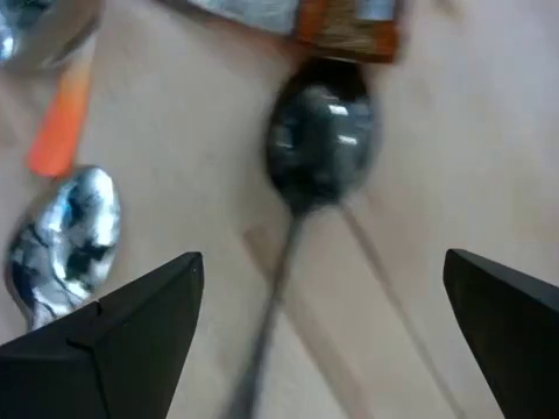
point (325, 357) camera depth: 16.9 cm
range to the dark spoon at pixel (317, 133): 15.1 cm
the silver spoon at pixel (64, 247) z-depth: 15.7 cm
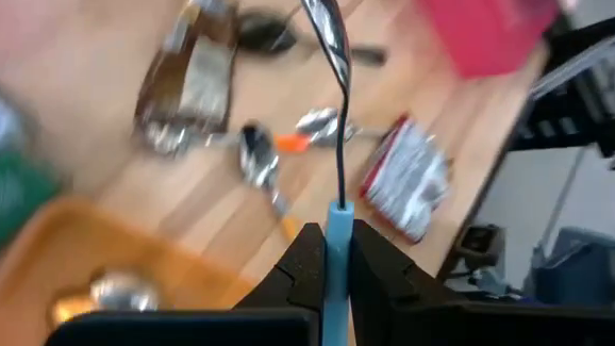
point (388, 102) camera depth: 43.1 cm
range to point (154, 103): 28.5 cm
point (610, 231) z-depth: 279.3 cm
